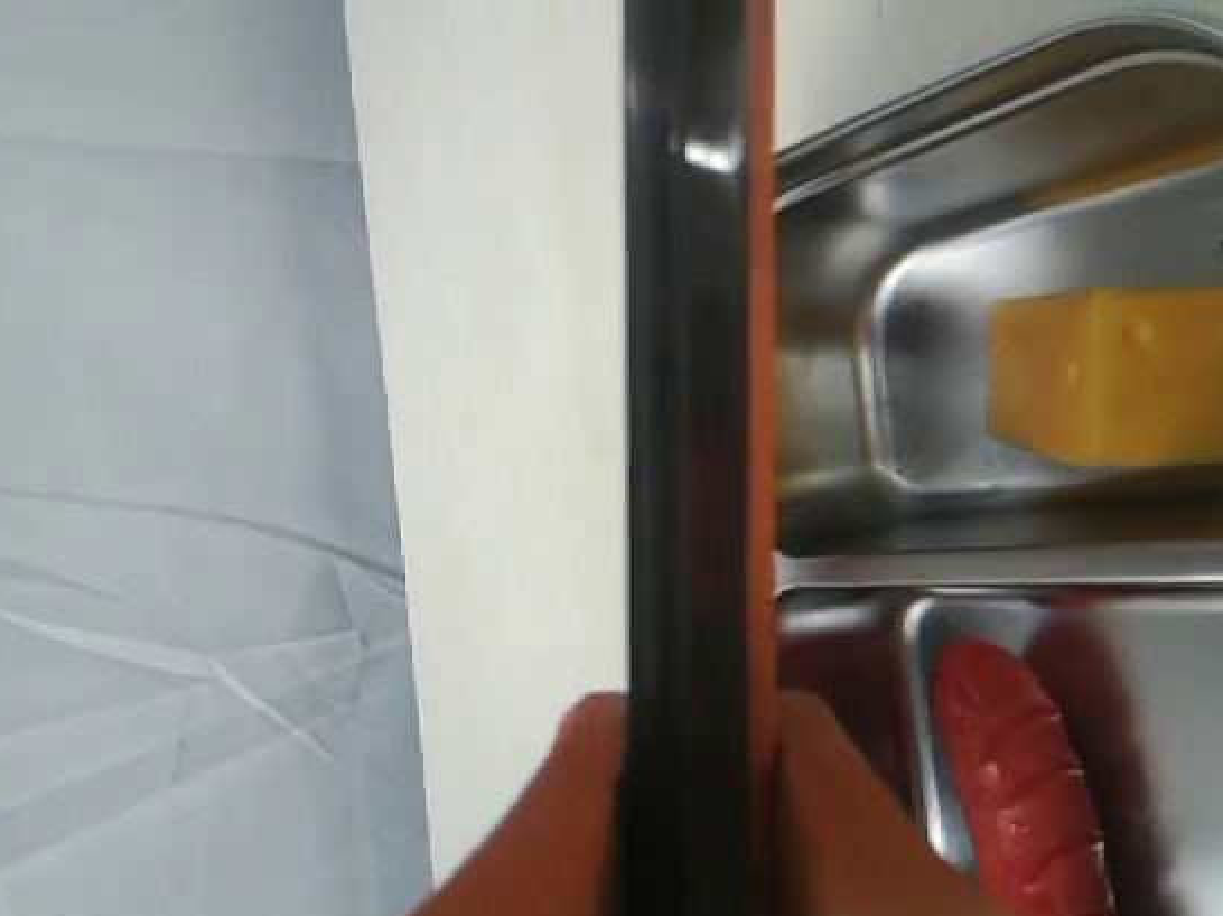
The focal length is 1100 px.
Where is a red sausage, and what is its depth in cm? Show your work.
Position in the image: (1018, 771)
Opposite edges: (969, 828), (1087, 795)
Span in the image = √((1087 - 969)² + (828 - 795)²) = 123 px
Actual span ≈ 2.7 cm
Distance from the camera = focal length · actual span / span in the image = 1100 · 2.7 / 123 = 24.1 cm
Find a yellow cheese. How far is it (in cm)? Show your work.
Position in the image: (1107, 379)
Opposite edges: (1145, 289), (1148, 464)
Span in the image = √((1148 - 1145)² + (464 - 289)²) = 175 px
Actual span ≈ 3.2 cm
Distance from the camera = focal length · actual span / span in the image = 1100 · 3.2 / 175 = 20.1 cm
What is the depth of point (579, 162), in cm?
38.3
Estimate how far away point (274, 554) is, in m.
0.52
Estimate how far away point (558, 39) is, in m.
0.39
